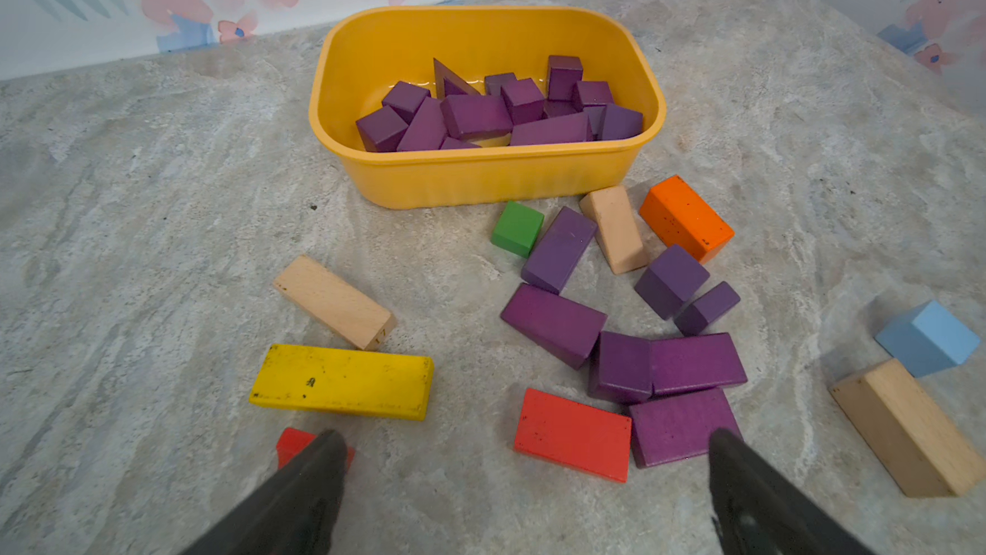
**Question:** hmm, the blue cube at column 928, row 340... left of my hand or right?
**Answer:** Right

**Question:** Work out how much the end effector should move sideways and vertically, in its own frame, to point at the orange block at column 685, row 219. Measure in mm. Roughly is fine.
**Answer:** 110 millimetres to the right and 26 millimetres down

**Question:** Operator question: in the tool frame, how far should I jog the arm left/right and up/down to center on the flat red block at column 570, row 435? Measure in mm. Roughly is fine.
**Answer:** 22 millimetres to the right and 94 millimetres down

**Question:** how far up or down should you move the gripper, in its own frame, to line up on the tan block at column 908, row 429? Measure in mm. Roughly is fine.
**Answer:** 92 millimetres down

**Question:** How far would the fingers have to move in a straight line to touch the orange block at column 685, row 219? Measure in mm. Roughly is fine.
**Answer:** 210 millimetres

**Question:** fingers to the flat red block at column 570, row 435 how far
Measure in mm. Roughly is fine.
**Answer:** 120 millimetres

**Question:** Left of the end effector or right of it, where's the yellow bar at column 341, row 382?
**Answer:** Left

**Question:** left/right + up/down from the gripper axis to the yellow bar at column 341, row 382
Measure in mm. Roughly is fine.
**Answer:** 101 millimetres to the left and 73 millimetres down

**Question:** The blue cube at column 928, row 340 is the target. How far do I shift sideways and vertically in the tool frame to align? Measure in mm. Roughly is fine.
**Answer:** 247 millimetres to the right and 73 millimetres down

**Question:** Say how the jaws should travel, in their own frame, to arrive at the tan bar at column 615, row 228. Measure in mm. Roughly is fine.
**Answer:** 64 millimetres to the right, 36 millimetres down and 183 millimetres forward

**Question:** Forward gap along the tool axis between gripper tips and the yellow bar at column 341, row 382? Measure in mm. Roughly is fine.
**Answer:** 84 millimetres

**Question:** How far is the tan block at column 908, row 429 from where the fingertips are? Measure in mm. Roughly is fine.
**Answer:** 235 millimetres

